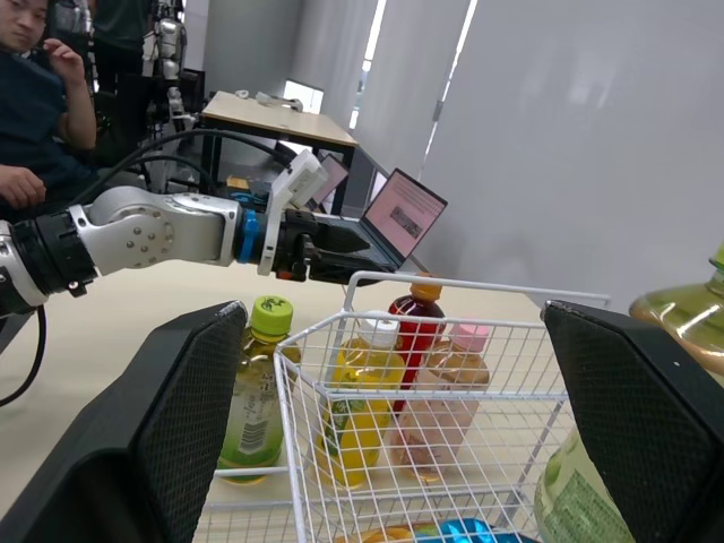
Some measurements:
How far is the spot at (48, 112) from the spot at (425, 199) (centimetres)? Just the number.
99.2
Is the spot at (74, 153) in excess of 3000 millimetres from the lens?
No.
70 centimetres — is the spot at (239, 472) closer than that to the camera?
Yes.
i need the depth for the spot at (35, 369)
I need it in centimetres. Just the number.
36.8
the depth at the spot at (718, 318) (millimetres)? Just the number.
139
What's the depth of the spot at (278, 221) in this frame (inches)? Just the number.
14.5
